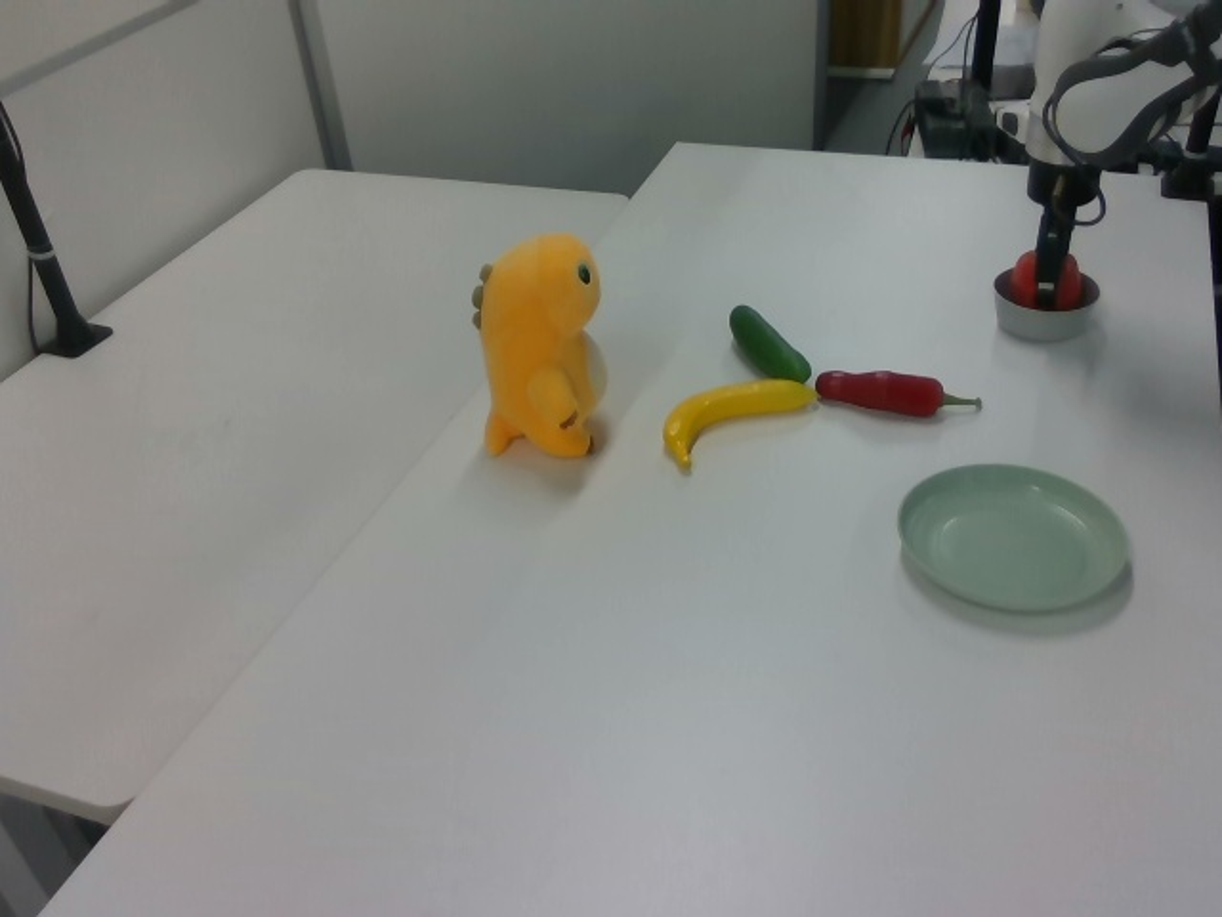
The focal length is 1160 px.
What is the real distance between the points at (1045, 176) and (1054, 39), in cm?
15.1
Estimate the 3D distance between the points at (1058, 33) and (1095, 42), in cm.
3.6
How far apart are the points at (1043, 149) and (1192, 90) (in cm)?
22.6
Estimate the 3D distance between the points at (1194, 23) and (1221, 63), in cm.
4.1
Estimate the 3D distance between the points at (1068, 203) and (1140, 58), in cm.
24.7
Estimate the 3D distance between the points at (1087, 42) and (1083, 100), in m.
0.11
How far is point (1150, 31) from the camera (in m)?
1.11
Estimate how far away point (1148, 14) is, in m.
1.11
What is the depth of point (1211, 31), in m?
0.98
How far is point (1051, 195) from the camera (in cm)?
126.2
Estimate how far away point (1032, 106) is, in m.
1.23
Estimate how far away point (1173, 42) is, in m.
1.00
